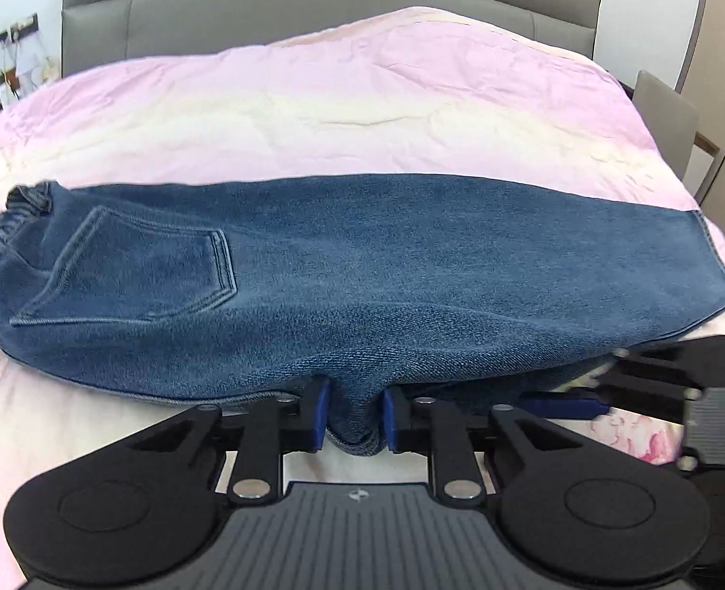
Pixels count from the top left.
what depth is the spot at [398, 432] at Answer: About 0.096 meters.
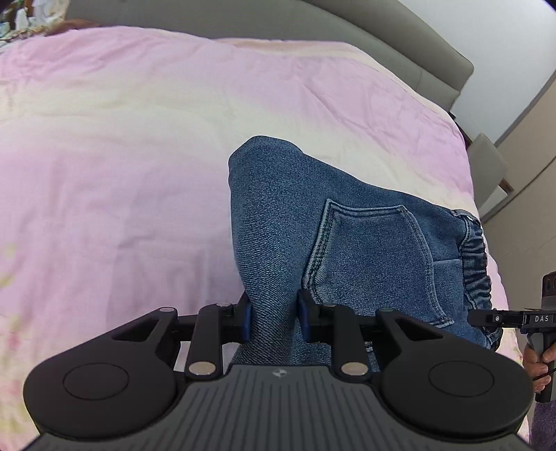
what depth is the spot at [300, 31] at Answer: About 0.773 meters.
